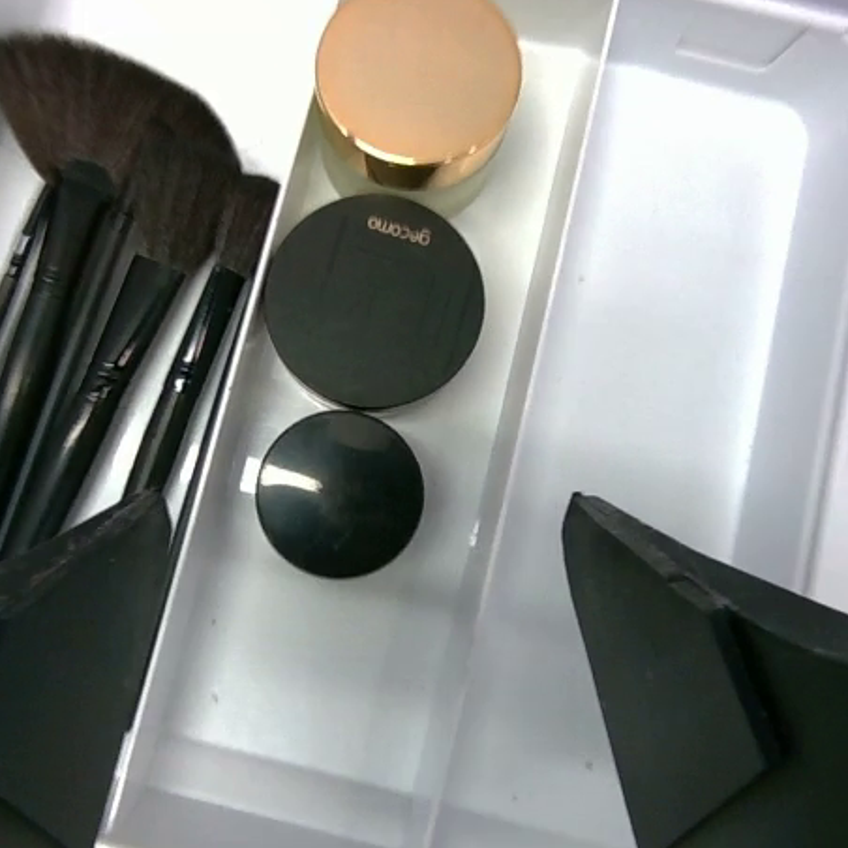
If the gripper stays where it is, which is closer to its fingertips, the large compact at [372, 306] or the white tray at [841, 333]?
large compact
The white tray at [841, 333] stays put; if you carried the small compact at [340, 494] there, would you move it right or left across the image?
right
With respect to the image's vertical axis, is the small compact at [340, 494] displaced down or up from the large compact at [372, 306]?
down
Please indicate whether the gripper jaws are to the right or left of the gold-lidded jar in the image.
left
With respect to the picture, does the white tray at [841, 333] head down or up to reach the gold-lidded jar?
up
